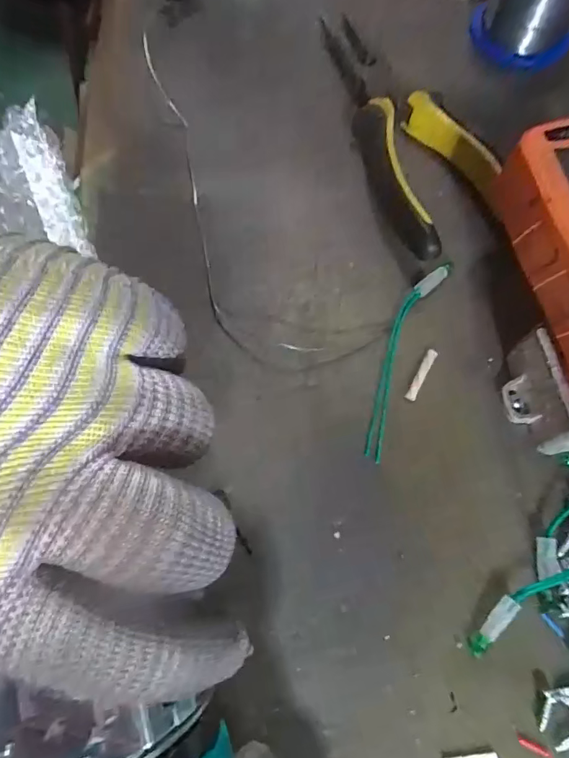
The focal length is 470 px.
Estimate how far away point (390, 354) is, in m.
0.222
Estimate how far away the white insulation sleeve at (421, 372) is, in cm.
22.2
